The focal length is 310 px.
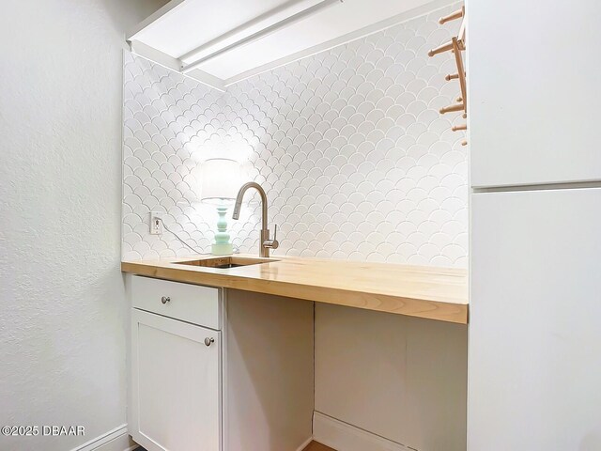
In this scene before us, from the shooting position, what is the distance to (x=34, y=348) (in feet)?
3.94

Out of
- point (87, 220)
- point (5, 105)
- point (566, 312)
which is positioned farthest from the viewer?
point (87, 220)

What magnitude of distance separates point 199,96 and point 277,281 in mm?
1380

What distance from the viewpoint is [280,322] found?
1316 millimetres

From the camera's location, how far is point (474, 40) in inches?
23.4

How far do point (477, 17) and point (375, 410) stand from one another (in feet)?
4.65

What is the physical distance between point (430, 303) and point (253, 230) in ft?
4.25

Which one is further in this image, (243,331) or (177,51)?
(177,51)

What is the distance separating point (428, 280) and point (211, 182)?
3.99 ft

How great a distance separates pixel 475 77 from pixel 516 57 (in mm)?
67

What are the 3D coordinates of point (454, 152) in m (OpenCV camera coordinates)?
(0.60, -0.28, 1.20)

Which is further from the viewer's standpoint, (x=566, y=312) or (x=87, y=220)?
(x=87, y=220)

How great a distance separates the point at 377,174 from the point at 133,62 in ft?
4.24

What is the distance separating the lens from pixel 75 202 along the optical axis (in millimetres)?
1320

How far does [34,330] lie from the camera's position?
1203 mm

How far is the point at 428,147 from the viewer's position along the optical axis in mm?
1259

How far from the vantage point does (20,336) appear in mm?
1168

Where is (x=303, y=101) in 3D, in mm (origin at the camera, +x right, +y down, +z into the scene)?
(17, -647, 1627)

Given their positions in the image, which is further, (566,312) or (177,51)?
(177,51)

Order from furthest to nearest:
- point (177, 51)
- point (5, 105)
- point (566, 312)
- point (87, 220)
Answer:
1. point (177, 51)
2. point (87, 220)
3. point (5, 105)
4. point (566, 312)

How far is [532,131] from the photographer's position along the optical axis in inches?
21.3

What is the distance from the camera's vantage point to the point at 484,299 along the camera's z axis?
0.58 metres

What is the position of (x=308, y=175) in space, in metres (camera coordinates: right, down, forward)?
(0.04, -0.26, 1.61)
